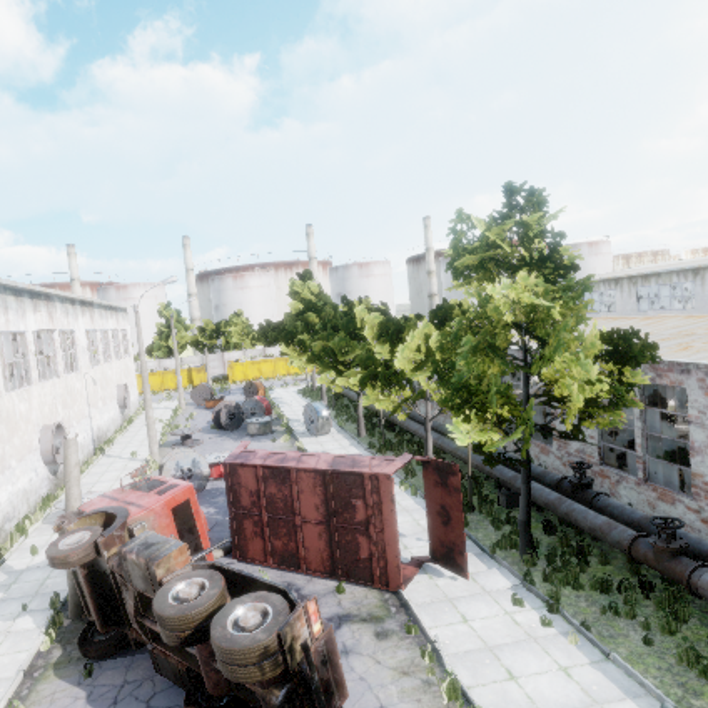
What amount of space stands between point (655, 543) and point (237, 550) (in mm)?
10894

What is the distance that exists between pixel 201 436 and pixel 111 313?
48.7 feet

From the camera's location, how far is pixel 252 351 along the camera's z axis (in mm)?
73718

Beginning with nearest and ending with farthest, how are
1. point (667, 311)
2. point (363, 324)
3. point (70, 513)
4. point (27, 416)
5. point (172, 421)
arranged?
1. point (70, 513)
2. point (27, 416)
3. point (363, 324)
4. point (172, 421)
5. point (667, 311)

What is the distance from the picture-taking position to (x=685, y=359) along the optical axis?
608 inches

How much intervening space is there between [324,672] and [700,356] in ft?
42.5

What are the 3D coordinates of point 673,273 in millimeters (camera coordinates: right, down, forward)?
(24157, -6154, 44110)

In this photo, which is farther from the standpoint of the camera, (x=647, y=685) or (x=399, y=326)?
(x=399, y=326)

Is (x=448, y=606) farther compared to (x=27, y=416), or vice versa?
(x=27, y=416)

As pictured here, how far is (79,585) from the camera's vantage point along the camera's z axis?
12.8 meters

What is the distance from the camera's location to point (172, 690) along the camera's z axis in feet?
34.2

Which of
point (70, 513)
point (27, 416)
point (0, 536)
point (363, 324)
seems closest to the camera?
point (70, 513)

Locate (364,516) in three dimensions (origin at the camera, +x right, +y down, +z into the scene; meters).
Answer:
(0.20, 4.25, 13.96)

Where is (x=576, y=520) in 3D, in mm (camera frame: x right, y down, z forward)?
(5907, 4519, 15170)

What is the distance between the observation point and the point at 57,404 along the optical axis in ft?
86.5

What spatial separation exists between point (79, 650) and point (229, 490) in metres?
5.60

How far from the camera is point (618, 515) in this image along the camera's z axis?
15.2 meters

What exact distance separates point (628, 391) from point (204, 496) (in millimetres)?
16588

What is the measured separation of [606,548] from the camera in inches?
616

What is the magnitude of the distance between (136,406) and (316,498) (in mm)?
39285

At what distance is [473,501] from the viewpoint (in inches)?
783

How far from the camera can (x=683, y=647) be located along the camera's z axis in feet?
35.3

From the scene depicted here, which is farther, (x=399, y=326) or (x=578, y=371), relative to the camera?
(x=399, y=326)
